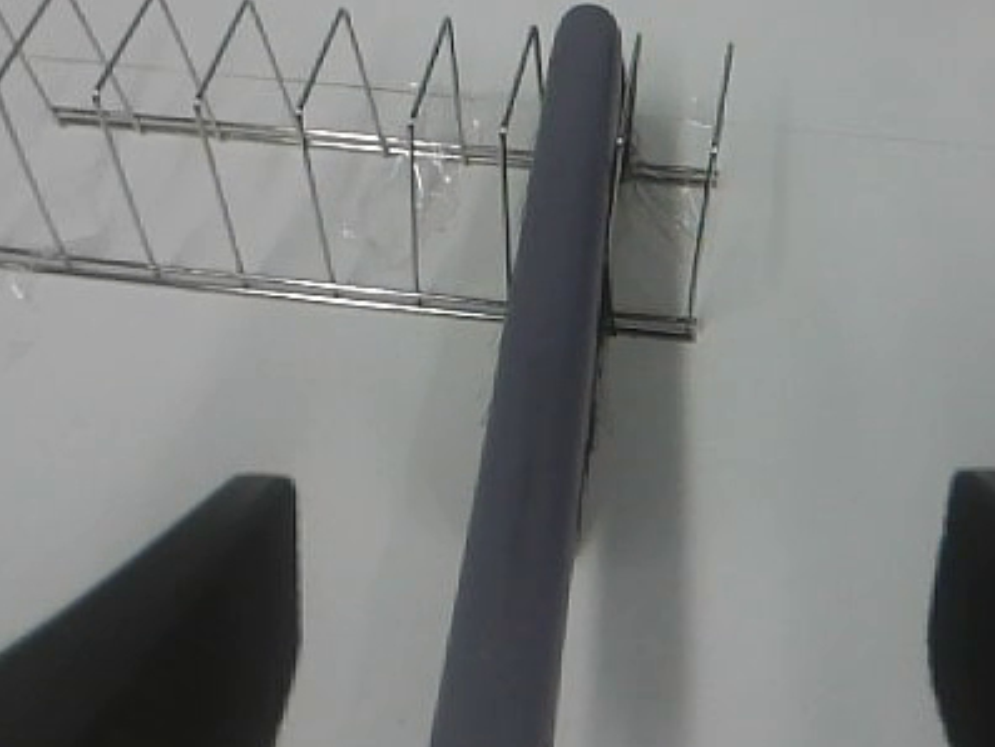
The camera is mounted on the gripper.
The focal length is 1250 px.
| Euclidean distance to the brush handle from fingertips | 22.5cm |
